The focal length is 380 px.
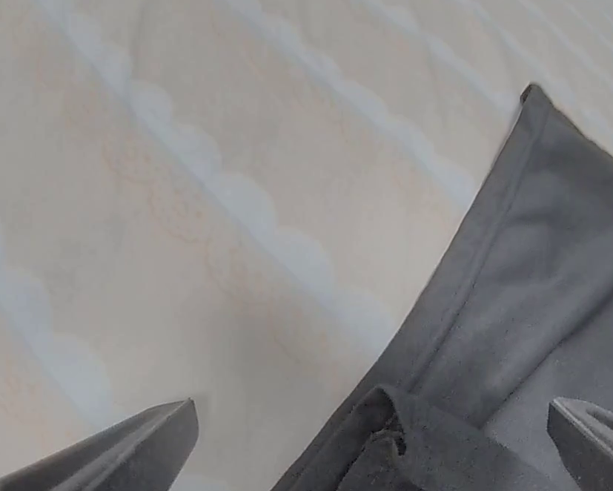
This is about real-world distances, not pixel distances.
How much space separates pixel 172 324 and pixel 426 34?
0.689 ft

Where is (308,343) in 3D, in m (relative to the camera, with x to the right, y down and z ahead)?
(0.000, 0.032, 0.127)

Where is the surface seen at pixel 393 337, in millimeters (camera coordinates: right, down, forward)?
(30, 33, 133)

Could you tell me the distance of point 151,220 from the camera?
130 millimetres

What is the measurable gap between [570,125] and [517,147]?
0.05 metres

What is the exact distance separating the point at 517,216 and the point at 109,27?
0.21 meters

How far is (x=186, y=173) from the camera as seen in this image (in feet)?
0.46

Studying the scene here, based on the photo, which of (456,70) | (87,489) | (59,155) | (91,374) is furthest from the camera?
(456,70)

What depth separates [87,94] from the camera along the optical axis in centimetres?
14.2

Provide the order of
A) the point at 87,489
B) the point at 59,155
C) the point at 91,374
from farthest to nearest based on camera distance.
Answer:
the point at 59,155, the point at 91,374, the point at 87,489

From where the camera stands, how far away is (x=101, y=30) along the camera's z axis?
154 millimetres

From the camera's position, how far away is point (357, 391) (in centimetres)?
12.4

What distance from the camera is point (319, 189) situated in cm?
14.9

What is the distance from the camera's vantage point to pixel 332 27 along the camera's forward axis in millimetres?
189

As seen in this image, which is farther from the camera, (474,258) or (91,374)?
(474,258)

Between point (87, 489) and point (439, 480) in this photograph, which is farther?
point (439, 480)

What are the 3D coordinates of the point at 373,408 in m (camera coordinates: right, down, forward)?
(0.020, 0.053, 0.118)

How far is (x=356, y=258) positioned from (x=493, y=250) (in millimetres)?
62

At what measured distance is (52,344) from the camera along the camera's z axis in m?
0.11

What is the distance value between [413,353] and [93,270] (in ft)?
0.36

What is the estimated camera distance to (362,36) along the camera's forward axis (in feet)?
0.63

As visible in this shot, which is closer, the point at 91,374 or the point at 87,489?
the point at 87,489

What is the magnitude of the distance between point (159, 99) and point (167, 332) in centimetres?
9.2
